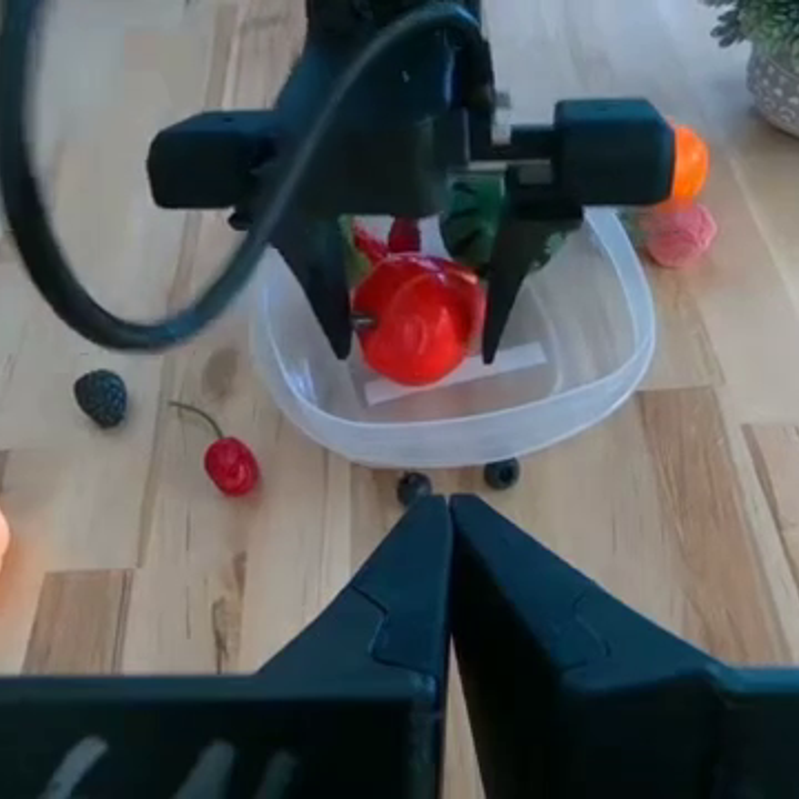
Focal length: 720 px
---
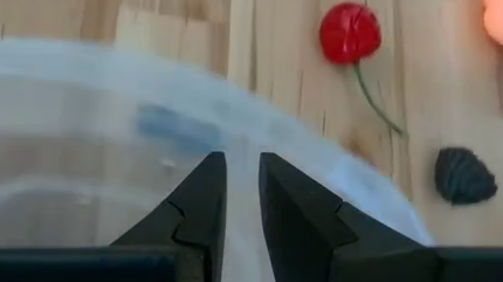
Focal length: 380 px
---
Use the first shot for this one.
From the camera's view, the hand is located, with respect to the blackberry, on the right.
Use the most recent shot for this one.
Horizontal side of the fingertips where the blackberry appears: right
